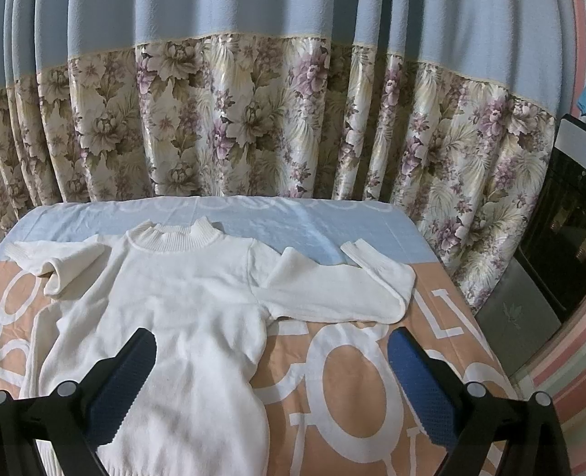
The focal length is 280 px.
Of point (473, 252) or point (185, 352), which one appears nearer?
point (185, 352)

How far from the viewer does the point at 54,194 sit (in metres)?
0.706

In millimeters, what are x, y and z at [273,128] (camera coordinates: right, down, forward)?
(-54, -321, 781)

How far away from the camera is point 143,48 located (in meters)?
0.534

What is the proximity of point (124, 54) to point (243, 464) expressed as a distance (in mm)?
967

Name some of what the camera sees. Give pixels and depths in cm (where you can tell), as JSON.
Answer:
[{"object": "dark appliance", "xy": [578, 234]}, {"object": "cloth", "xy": [360, 393], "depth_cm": 30.2}]

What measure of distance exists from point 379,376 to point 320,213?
1.269 ft

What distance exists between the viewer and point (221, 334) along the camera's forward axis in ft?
1.138

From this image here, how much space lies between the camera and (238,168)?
0.754 metres

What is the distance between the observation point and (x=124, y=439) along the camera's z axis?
20.5cm

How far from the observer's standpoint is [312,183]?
80.2 cm

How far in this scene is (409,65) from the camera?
0.632m

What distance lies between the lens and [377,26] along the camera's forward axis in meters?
0.536

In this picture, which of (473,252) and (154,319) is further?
(473,252)

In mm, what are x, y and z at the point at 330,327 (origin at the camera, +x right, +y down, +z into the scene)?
(54, 126, 386)

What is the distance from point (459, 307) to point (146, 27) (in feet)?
3.134

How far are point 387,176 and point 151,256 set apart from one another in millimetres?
693
